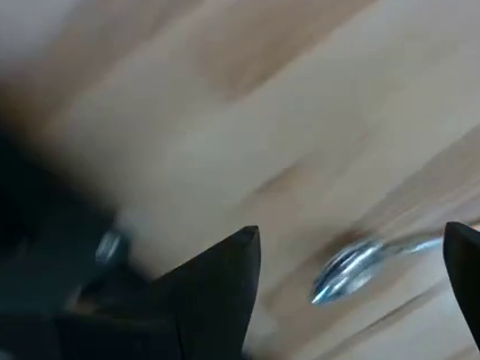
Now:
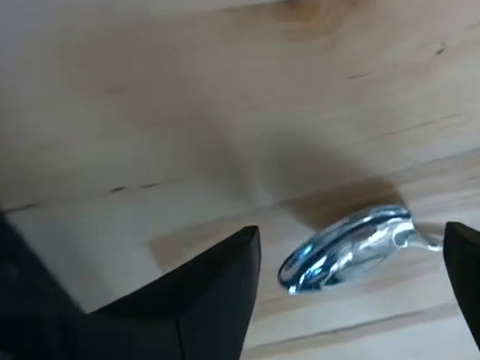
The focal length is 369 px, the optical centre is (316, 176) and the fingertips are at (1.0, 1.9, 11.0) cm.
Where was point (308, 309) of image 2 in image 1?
[335, 322]
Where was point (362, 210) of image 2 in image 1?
[342, 250]
